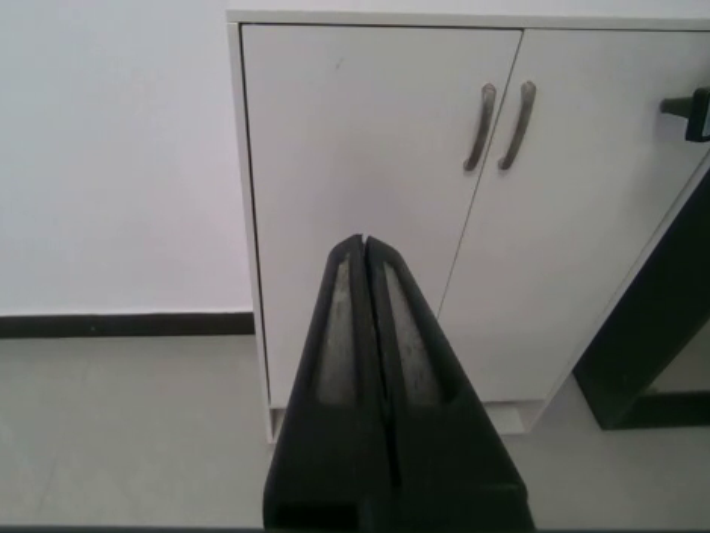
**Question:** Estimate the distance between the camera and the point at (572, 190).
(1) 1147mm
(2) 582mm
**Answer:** 2

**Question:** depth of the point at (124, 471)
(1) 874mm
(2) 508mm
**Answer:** 1

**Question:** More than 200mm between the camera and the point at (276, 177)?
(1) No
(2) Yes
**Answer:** 2

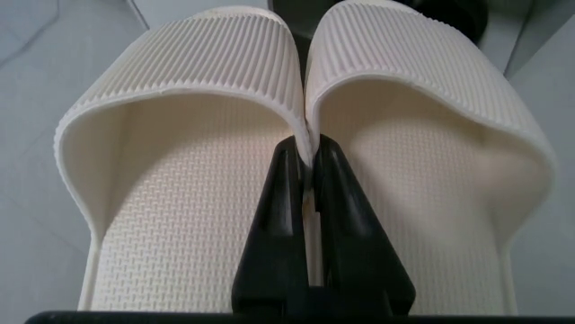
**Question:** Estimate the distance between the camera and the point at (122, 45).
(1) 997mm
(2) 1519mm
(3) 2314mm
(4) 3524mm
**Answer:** 1

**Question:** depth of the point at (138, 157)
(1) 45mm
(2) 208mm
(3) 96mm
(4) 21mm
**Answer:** 2

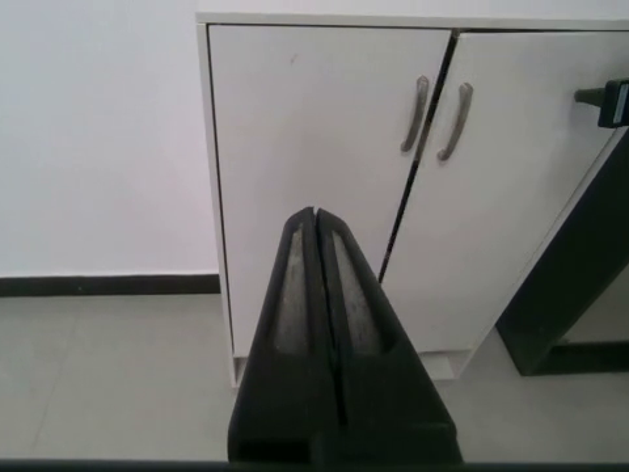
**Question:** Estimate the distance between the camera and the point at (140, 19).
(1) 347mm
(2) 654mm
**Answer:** 2

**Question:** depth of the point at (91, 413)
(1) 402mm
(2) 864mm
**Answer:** 2

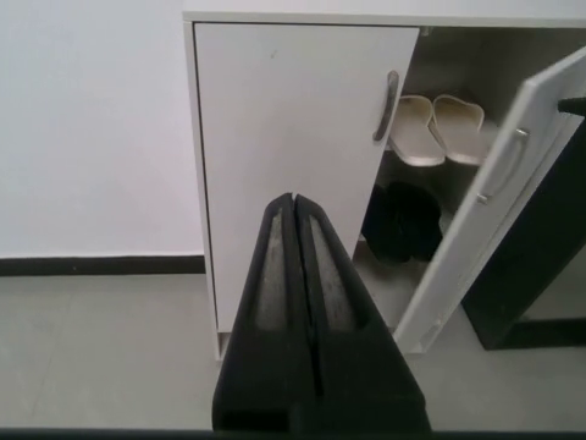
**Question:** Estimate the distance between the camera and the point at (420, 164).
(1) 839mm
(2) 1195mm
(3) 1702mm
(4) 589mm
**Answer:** 4

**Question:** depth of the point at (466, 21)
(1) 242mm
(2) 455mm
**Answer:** 2

